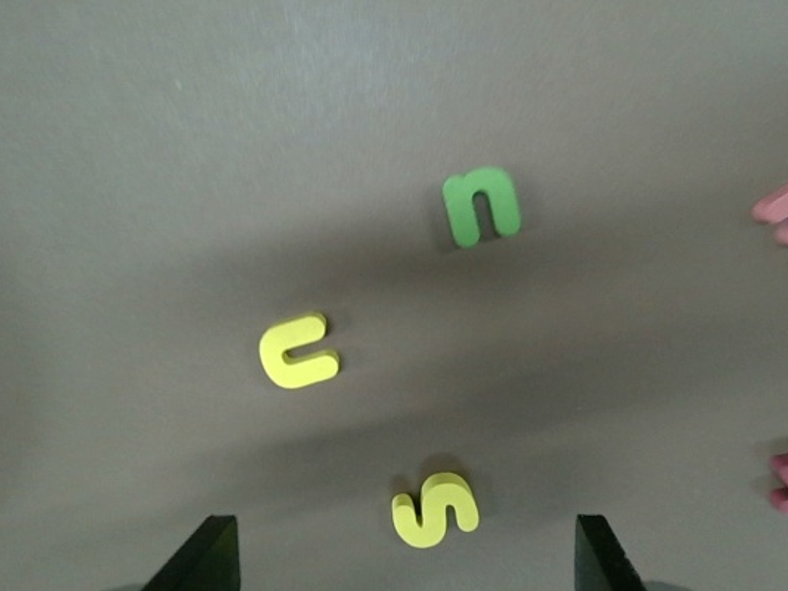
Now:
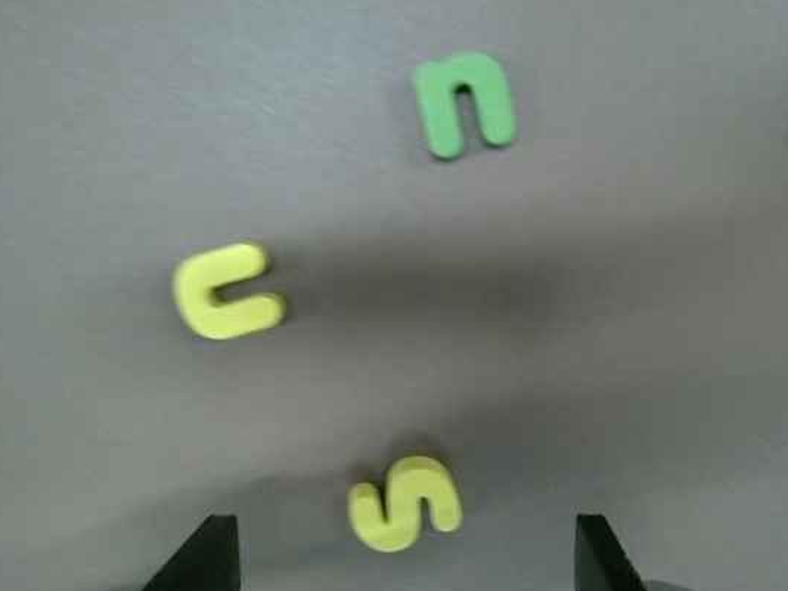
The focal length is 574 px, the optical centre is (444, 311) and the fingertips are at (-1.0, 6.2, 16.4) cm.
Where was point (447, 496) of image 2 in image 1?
[468, 504]
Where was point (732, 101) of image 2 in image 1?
[693, 193]
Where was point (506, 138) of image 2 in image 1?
[513, 230]
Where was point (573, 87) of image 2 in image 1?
[566, 188]
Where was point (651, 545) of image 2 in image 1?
[631, 541]
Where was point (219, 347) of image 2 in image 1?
[289, 393]
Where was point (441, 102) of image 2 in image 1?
[463, 206]
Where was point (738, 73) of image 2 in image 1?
[698, 171]
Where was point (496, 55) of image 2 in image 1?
[506, 168]
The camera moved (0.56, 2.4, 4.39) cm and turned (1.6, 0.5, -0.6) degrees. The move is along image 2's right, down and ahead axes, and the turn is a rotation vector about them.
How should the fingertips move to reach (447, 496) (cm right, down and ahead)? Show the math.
Match in image 1: (468, 504)
Lens distortion: small
With the camera's turn undone = (468, 504) rotated by (-1.6, -0.5, 0.6) degrees = (461, 522)
Parallax in y = 522 - 496 = 26 px
Pixels from centre = 522 - 311 = 211 px
Depth = (focal length · move down - pixels from centre · move ahead) / parallax = (574 · 2.4 - 211 · 4.39) / 26 = (1377.6 - 926.29) / 26 = 451.31 / 26 = 17.4 cm
Right of the camera = (x - centre x) · depth / focal length = (447 - 444) · 17.4 / 574 = 0.1 cm
Down from the camera = (y - centre y) · depth / focal length = (496 - 311) · 17.4 / 574 = 5.6 cm
From the fingertips = (right, down, depth) - fingertips = (0.1, 5.6, 17.4) - (-1.0, 6.2, 16.4) = (1.1, -0.6, 1.0) cm
Between the fingers? maybe
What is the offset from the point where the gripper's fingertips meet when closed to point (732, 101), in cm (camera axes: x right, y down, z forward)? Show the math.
Match in image 1: (693, 193)
Lens distortion: small
With the camera's turn undone = (693, 193) rotated by (-1.6, -0.5, 0.6) degrees = (687, 213)
Parallax in y = 213 - 101 = 112 px
Pixels from centre = 213 - 311 = -98 px
Depth = (focal length · move down - pixels from centre · move ahead) / parallax = (574 · 2.4 - (-98) · 4.39) / 112 = (1377.6 - (-430.22)) / 112 = 1807.82 / 112 = 16.1 cm
Right of the camera = (x - centre x) · depth / focal length = (732 - 444) · 16.1 / 574 = 8.1 cm
Down from the camera = (y - centre y) · depth / focal length = (101 - 311) · 16.1 / 574 = -5.9 cm
From the fingertips = (right, down, depth) - fingertips = (8.1, -5.9, 16.1) - (-1.0, 6.2, 16.4) = (9.1, -12.1, -0.3) cm
Between the fingers? no
